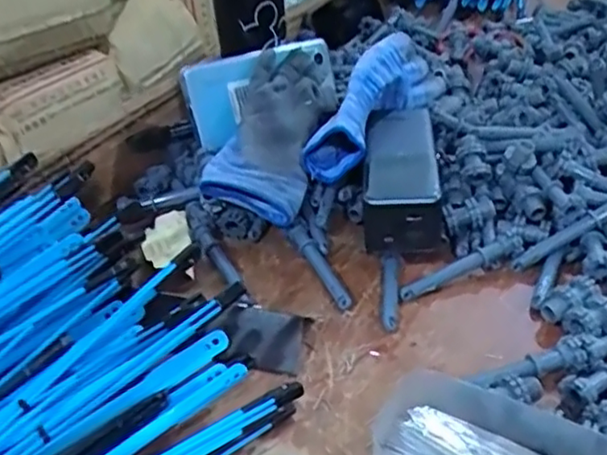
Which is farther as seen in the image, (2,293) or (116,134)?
(116,134)

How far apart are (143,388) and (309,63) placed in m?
0.36

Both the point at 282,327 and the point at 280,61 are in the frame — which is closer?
the point at 282,327

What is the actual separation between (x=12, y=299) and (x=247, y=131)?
241 millimetres

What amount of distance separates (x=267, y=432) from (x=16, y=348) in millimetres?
148

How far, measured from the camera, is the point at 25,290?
0.35 meters

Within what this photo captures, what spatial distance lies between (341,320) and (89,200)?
259 mm

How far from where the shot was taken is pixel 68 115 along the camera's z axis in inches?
73.81

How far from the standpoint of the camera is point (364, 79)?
49.0 cm

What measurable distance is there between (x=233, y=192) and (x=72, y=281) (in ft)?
0.57

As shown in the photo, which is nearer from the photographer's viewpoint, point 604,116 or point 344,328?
point 344,328

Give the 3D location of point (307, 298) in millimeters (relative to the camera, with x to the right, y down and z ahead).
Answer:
(3, 51, 464)

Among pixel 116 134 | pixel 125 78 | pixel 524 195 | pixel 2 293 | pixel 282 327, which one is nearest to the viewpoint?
pixel 2 293

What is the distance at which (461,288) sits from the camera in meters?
0.46

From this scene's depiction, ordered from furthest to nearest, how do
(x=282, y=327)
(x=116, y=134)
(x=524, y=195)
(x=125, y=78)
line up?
(x=125, y=78), (x=116, y=134), (x=524, y=195), (x=282, y=327)

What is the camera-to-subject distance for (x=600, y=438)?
326 millimetres

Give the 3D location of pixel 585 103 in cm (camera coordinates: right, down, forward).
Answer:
(24.1, -10.6, 55.1)

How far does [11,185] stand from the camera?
39.9 cm

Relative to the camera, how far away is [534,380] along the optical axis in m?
0.37

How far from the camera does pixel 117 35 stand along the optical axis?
176.3 centimetres

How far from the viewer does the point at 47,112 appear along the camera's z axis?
5.780ft

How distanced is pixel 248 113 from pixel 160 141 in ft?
0.38

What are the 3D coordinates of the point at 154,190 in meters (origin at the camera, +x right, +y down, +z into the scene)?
(-0.133, -0.033, 0.577)
